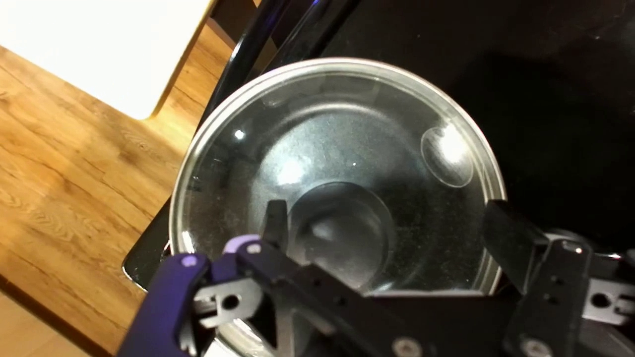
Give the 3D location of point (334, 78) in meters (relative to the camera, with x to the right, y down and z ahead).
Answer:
(0.008, -0.058, 0.207)

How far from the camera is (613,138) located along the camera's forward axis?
30.0 cm

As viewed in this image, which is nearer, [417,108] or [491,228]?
[491,228]

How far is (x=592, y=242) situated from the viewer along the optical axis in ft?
1.009

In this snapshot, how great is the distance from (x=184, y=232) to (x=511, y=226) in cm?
17.4

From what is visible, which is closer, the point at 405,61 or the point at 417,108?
the point at 417,108

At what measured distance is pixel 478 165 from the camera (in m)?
0.210

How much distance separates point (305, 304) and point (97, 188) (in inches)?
51.98

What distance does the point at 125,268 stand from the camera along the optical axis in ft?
0.997

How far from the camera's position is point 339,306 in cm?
8.4

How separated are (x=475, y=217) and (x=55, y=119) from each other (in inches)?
53.38

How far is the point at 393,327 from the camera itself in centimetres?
7.4

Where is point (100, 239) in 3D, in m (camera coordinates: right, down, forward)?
(-0.727, 0.200, 1.208)

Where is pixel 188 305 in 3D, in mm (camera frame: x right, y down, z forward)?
(-33, 31, 90)

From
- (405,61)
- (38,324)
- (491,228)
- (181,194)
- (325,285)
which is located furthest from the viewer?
(38,324)

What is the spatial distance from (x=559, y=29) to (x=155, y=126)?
3.711ft

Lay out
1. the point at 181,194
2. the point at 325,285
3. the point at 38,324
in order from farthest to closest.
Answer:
the point at 38,324 → the point at 181,194 → the point at 325,285

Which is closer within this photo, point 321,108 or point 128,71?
point 321,108

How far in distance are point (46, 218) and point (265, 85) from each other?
134.6 cm

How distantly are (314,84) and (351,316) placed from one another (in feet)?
0.513

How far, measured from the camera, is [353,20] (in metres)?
0.293

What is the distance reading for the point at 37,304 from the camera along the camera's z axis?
1224mm

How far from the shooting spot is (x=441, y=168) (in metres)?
0.232
